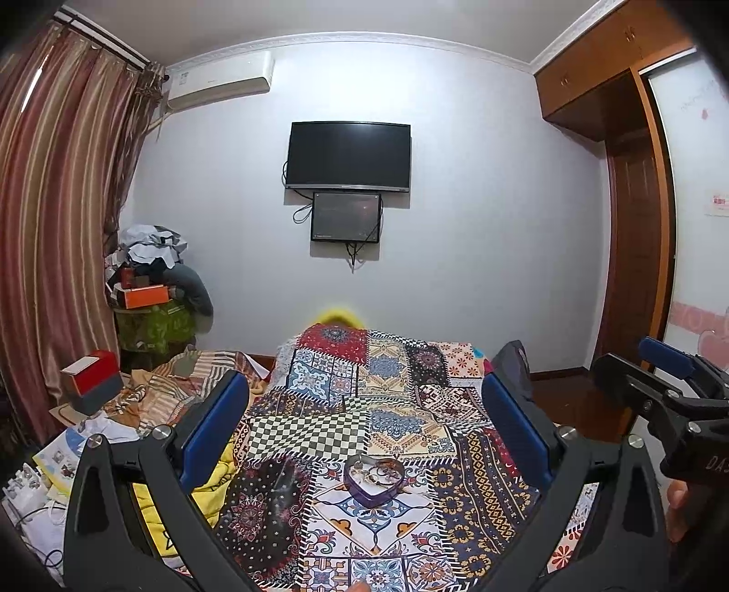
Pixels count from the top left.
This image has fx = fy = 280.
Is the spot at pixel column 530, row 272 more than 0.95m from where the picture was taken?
yes
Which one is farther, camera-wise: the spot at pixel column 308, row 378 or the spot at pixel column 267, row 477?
the spot at pixel column 308, row 378
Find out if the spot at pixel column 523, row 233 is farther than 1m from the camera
yes
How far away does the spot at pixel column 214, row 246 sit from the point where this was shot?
1.61m
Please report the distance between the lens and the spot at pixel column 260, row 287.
1.67m
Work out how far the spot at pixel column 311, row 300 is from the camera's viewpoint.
1.69m
